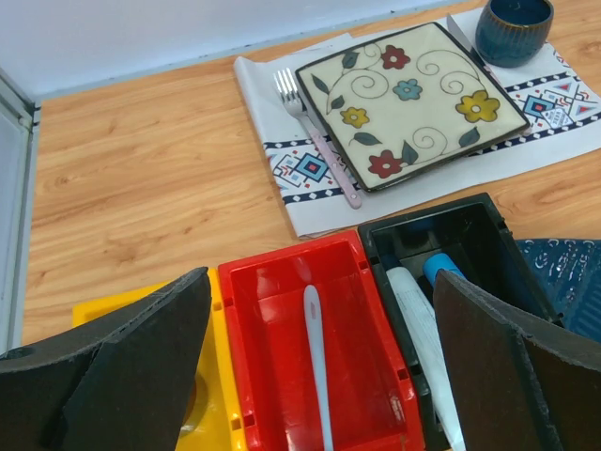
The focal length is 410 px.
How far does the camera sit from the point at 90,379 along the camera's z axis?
0.242 ft

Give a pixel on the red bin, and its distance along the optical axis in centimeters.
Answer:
[290,255], 34.0 centimeters

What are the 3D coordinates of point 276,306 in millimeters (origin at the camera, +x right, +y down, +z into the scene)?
(-23, 79, 396)

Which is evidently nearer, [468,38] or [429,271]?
[429,271]

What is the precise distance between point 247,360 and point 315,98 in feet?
1.065

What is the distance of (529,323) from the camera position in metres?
0.092

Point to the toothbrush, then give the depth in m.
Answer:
(317, 366), 0.337 m

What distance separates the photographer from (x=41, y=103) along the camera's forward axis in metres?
0.578

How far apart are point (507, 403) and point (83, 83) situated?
67.8 centimetres

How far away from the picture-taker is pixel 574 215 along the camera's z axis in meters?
0.408

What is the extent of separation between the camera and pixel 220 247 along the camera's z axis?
438mm

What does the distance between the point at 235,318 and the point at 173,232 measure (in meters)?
0.175

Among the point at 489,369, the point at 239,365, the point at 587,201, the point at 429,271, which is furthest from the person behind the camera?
the point at 587,201

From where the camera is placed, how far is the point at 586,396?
61 mm

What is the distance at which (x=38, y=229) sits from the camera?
1.561 ft

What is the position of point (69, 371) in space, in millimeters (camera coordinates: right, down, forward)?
(-38, 24, 68)

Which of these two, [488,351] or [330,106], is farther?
[330,106]

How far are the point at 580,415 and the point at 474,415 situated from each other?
48 mm

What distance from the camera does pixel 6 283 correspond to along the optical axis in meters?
0.497

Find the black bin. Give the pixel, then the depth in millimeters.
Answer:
(445,218), 351 millimeters
